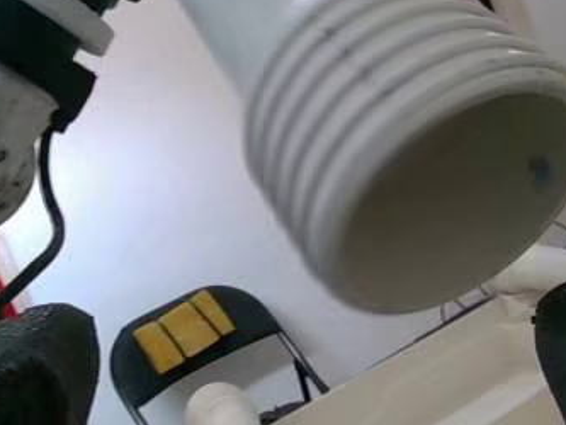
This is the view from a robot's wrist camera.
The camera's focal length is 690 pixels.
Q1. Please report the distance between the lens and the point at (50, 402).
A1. approximately 7.8 cm

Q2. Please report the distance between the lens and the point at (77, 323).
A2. approximately 9.3 cm

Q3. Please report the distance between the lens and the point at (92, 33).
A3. approximately 24.4 cm

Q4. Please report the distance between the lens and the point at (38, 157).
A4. approximately 25.8 cm

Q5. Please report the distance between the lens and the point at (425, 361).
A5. approximately 47.9 cm

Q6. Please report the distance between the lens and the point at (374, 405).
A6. approximately 46.5 cm

